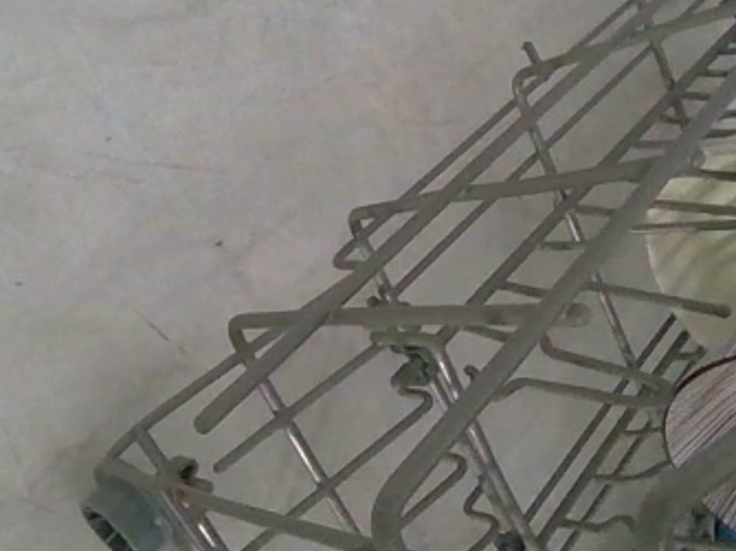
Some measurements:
* **the wheel distance from lens:** 248 mm.
* **Distance (pixel (556, 45), pixel (137, 137)):** 242 mm.
